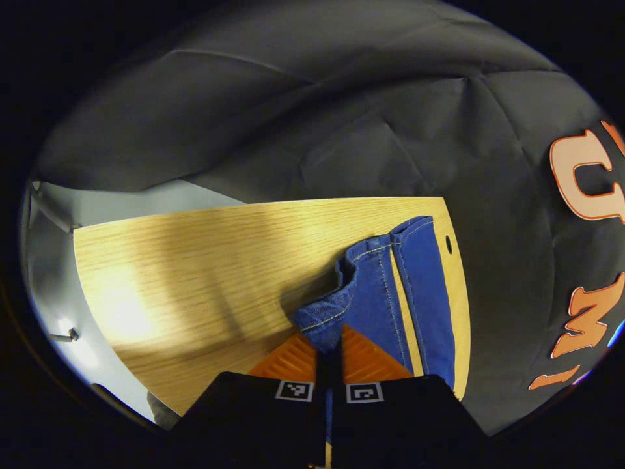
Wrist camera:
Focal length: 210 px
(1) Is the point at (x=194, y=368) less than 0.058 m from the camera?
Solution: Nope.
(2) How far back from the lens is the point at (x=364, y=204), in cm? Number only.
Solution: 22.7
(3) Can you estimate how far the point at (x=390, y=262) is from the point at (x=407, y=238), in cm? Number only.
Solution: 7.1
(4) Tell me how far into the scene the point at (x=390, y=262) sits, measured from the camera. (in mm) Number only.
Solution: 222
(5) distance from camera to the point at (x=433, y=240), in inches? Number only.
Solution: 14.0
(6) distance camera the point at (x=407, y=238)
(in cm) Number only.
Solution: 26.8
